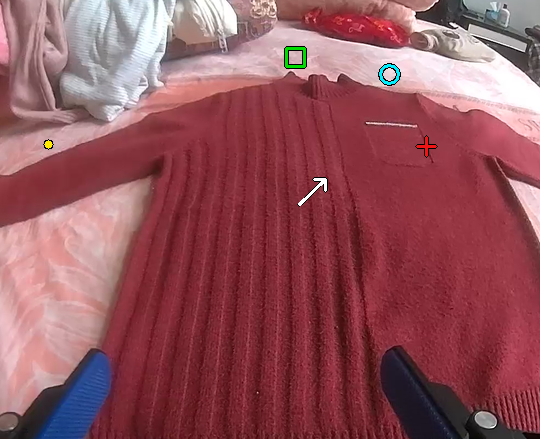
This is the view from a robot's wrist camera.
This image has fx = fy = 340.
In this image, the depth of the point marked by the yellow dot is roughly 0.502 meters.
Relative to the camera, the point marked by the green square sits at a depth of 0.694 meters.
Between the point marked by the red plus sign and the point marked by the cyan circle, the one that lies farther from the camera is the point marked by the cyan circle.
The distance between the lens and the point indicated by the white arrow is 0.392 meters.
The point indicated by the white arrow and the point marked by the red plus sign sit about 0.179 meters from each other.
